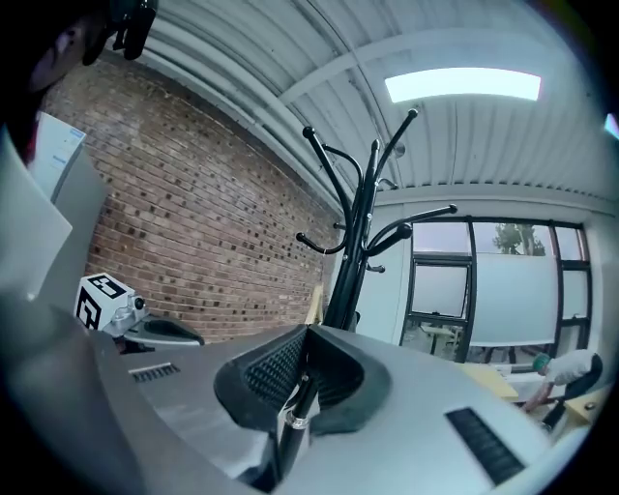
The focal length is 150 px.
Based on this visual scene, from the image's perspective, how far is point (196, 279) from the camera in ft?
2.94

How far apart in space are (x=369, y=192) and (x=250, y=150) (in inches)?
54.82

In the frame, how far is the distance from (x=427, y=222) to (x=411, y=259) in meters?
0.70

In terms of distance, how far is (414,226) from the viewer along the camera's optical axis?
2008mm

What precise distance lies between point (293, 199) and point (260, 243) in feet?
2.19

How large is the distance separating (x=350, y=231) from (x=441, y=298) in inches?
91.84

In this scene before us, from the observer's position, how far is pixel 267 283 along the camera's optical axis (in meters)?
1.40

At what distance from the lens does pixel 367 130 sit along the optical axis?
1279 millimetres

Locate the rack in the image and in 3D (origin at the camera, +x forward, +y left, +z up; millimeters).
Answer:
(353, 250), at (277, -85, -3)

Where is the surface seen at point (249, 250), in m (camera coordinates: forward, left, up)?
(1.240, 0.538, -0.015)

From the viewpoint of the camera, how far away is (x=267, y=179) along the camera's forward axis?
1.36m

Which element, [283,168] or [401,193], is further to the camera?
[401,193]

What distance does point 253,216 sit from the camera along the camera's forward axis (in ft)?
4.16

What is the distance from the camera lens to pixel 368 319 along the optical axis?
183.6 centimetres

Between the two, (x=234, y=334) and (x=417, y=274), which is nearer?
(x=234, y=334)

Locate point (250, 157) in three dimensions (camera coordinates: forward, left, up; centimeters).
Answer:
(119.1, 56.4, 87.2)

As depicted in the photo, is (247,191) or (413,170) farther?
(413,170)

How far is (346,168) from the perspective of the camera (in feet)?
6.28
